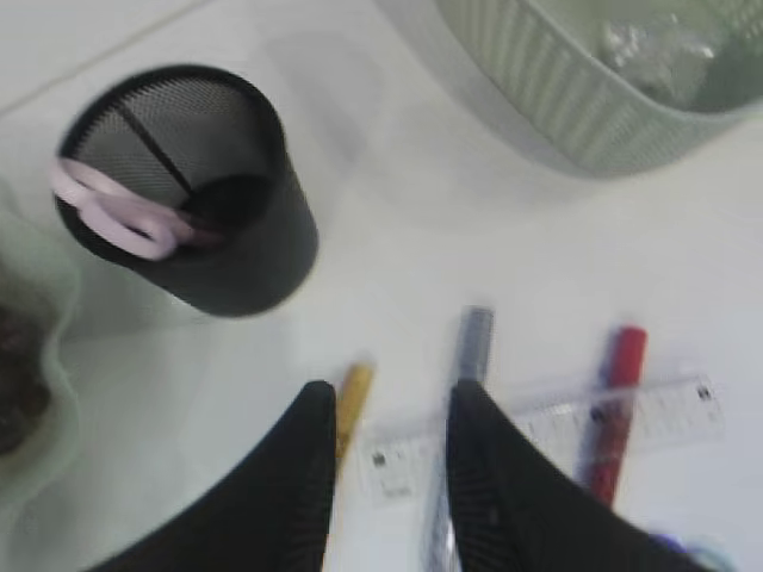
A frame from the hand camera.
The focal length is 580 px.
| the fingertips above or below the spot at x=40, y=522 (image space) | Above |
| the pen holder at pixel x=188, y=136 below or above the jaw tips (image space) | Above |
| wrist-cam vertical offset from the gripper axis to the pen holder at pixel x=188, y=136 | 3.4 cm up |
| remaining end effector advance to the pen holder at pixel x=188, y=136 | 15.5 cm |
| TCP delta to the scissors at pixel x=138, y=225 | 8.6 cm left / 1.4 cm up / 9.1 cm forward |
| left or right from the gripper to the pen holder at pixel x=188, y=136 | Left |
